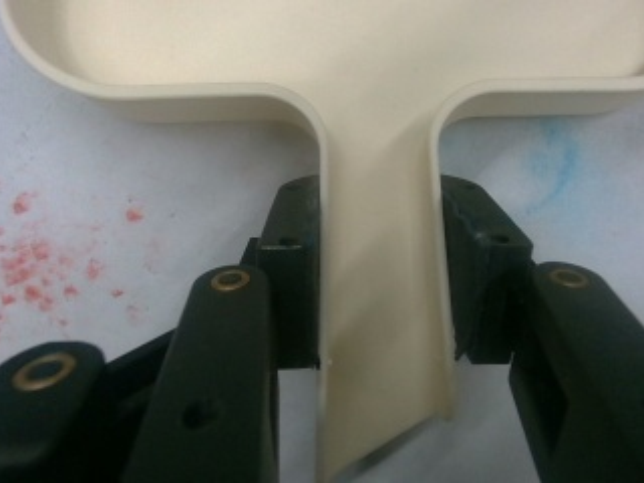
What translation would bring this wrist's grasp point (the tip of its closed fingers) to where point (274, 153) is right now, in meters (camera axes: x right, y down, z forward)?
(-0.026, -0.019, 0.014)

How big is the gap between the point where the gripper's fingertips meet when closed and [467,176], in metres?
0.030

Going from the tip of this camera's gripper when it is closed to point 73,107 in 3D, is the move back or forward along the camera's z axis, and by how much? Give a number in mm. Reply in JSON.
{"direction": "forward", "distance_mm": 23}

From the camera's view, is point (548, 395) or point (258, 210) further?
point (258, 210)

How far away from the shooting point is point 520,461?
0.104 m

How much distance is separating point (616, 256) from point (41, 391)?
0.121 metres

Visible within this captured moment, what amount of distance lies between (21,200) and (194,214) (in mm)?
50

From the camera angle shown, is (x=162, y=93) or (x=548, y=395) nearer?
(x=548, y=395)

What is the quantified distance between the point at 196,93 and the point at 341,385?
6.8 cm

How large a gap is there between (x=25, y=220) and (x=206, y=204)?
0.169ft

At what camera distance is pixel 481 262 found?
6.8cm

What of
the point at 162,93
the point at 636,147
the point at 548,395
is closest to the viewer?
the point at 548,395

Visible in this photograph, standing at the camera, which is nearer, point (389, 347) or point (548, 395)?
point (548, 395)

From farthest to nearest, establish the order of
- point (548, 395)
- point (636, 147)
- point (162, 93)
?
point (636, 147)
point (162, 93)
point (548, 395)

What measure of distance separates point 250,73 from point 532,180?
0.253ft

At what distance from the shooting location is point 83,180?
126 mm

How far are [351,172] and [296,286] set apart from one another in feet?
0.138

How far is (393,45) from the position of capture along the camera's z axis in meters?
0.105

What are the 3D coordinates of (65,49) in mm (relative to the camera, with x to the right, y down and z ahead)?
(-62, -46, 110)

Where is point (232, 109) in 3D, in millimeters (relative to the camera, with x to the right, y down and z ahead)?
(-19, -29, 96)

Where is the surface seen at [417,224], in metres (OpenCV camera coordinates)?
(0.021, -0.004, 0.096)

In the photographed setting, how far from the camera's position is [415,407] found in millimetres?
94

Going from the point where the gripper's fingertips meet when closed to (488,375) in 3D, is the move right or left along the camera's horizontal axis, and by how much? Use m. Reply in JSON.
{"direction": "right", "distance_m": 0.028}

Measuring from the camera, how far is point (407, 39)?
0.105 meters

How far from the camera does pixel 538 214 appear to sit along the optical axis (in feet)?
0.362

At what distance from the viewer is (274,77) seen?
0.353ft

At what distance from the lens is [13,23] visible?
0.096 m
